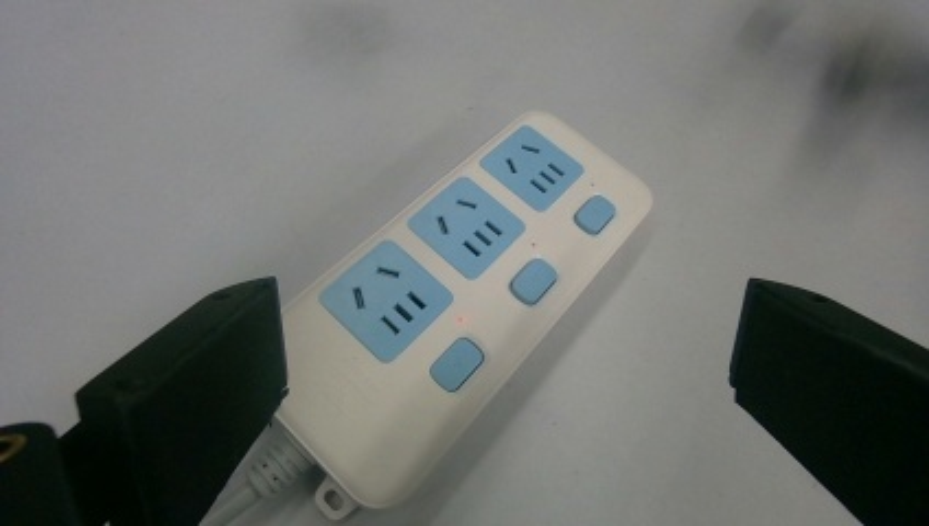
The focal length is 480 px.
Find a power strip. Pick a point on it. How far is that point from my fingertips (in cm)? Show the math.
Where the fingertips would meet: at (505, 294), depth ~ 11.4 cm
Power strip: at (417, 323), depth ~ 16.2 cm
Forward = object depth - fingertip depth = 16.2 - 11.4 = 4.8 cm
Right of the fingertips ~ -2.6 cm
Down from the fingertips ~ 1.3 cm
Distance = sqrt(forward**2 + right**2 + down**2) = sqrt(4.8**2 + (-2.6)**2 + 1.3**2) = 5.6 cm
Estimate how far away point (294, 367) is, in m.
0.150
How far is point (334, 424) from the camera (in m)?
0.144
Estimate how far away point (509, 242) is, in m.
0.181
